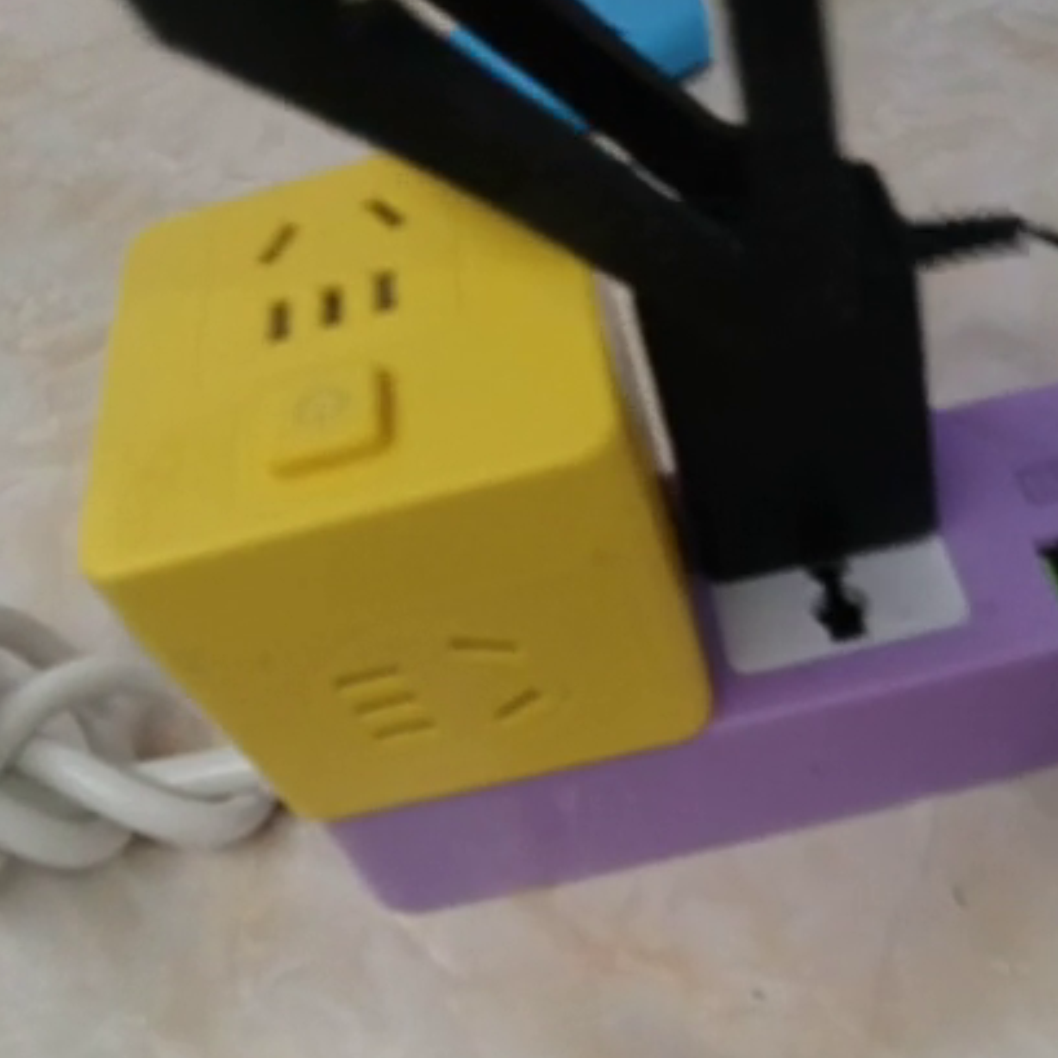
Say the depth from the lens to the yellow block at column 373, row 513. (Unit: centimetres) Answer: around 12.8 cm
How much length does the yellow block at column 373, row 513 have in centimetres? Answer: around 8.0 cm
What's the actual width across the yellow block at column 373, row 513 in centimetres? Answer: around 5.7 cm
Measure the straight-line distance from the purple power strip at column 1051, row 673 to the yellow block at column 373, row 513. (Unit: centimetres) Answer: around 9.5 cm
